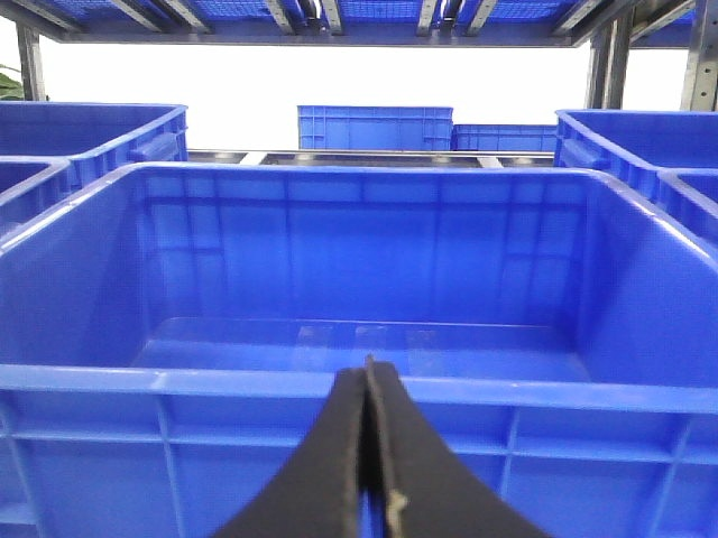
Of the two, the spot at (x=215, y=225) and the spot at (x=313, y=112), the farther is the spot at (x=313, y=112).
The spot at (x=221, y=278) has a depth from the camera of 54.4cm.
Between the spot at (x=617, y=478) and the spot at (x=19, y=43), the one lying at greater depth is the spot at (x=19, y=43).
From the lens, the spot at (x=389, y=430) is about 8.6cm away.
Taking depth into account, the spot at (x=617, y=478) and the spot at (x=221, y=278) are 40.3cm apart.
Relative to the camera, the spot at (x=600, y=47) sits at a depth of 189.4cm.
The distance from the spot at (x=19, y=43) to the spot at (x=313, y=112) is 120.3cm.
